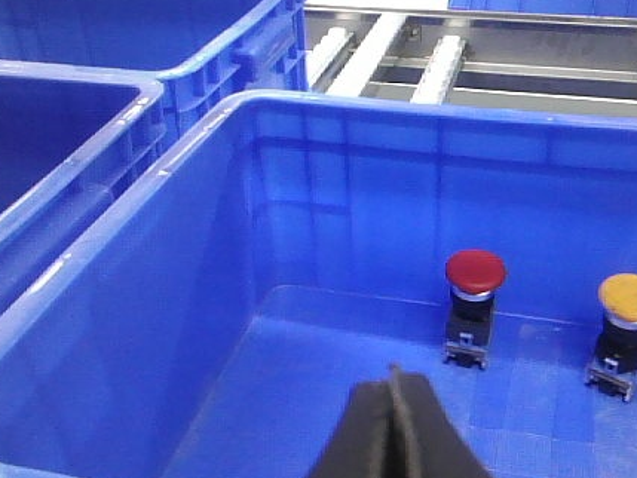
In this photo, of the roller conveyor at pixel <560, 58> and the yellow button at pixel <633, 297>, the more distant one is the roller conveyor.
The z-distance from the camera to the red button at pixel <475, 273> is 17.2 inches.
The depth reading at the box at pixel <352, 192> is 19.4 inches.
